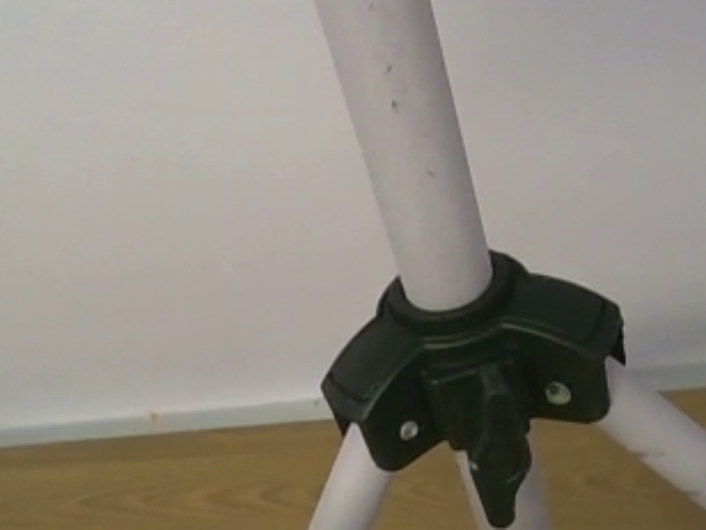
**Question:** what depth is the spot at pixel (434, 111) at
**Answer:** 16.7cm

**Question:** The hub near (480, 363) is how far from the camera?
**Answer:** 18.1cm

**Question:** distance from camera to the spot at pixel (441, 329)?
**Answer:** 18.3cm

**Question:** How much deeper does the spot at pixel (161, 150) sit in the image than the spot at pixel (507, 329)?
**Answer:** 31.0cm

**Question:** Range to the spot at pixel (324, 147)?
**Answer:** 47.5cm

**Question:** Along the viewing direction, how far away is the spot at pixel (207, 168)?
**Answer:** 49.4cm

